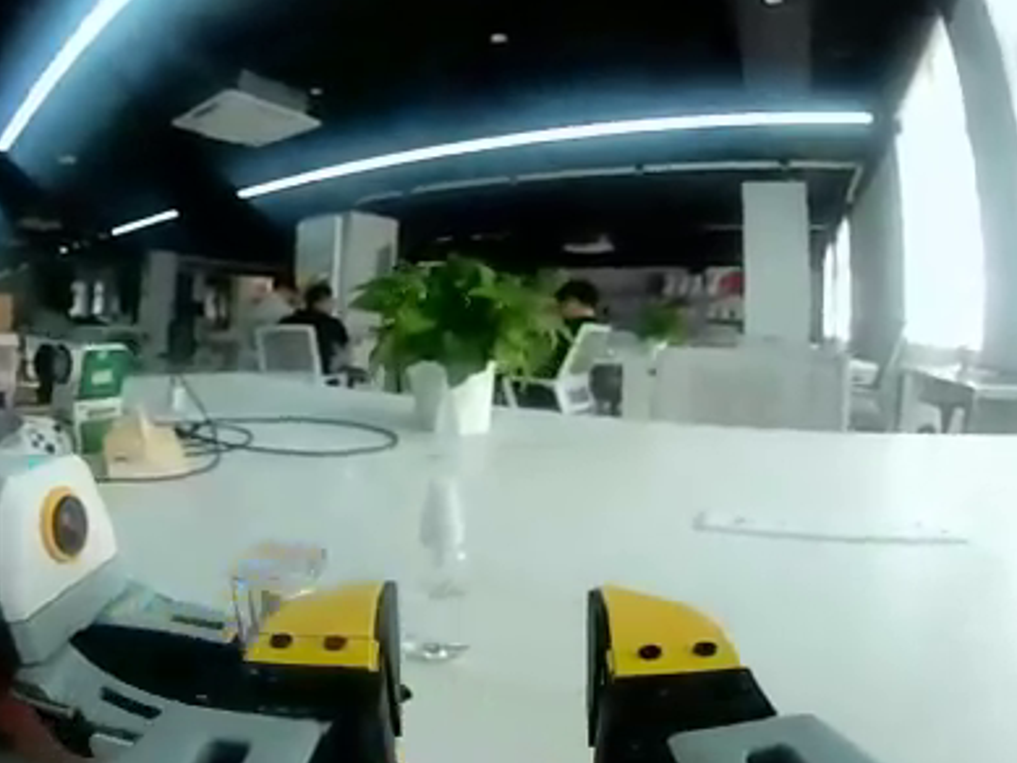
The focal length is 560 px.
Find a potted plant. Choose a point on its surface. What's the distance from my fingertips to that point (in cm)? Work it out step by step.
Where the fingertips would meet: at (558, 551), depth ≈ 12.8 cm
Potted plant: at (464, 322), depth ≈ 89.7 cm
Ahead = object depth - fingertip depth = 89.7 - 12.8 = 76.9 cm
Right of the fingertips ≈ -9.0 cm
Down from the fingertips ≈ -6.0 cm
Total distance = √(ahead² + right² + down²) = √(76.9² + (-9.0)² + (-6.0)²) = 77.7 cm
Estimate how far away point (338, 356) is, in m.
3.354
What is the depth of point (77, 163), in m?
3.839
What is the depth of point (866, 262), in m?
4.198
